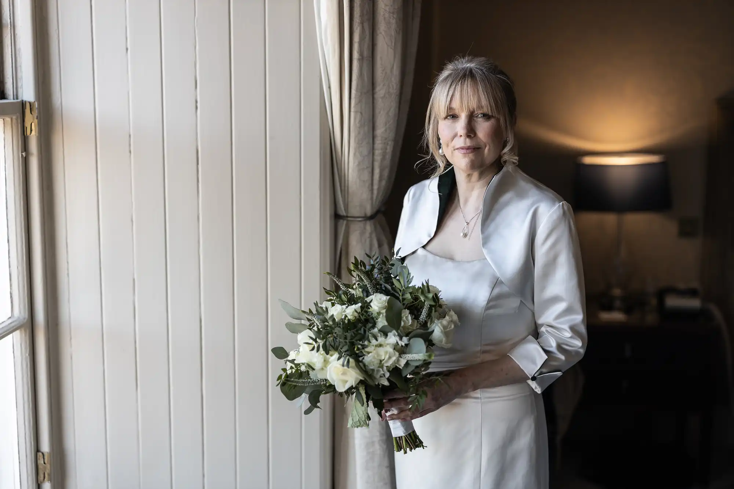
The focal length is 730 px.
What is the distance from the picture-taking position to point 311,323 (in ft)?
5.73

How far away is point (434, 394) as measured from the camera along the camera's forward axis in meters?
1.79

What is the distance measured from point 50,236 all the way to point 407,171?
4.39 feet

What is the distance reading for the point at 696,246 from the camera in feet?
9.32

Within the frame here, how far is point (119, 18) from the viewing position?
2.31 meters

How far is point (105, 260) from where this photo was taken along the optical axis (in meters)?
2.40

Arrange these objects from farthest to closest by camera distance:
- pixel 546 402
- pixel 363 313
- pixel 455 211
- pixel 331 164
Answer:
1. pixel 546 402
2. pixel 331 164
3. pixel 455 211
4. pixel 363 313

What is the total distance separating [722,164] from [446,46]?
3.78 ft

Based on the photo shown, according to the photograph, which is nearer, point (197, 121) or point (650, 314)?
point (197, 121)

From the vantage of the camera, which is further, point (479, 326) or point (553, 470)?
point (553, 470)

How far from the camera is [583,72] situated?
110 inches

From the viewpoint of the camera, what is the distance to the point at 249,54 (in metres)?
2.34

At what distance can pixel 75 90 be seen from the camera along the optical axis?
7.66 ft

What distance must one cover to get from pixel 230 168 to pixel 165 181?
22cm

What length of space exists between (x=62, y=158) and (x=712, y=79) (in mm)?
2359

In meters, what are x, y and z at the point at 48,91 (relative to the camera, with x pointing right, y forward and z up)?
(-1.01, 2.33, 0.49)

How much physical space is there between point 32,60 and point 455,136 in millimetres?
1356

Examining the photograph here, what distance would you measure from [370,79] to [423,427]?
44.6 inches

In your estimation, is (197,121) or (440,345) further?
(197,121)

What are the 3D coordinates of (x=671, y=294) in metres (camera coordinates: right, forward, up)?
(1.19, 2.86, -0.20)

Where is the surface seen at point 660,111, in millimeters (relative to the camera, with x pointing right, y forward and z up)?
(1117, 2777, 505)

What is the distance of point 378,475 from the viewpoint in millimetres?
2500

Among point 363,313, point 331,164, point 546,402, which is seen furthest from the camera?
point 546,402
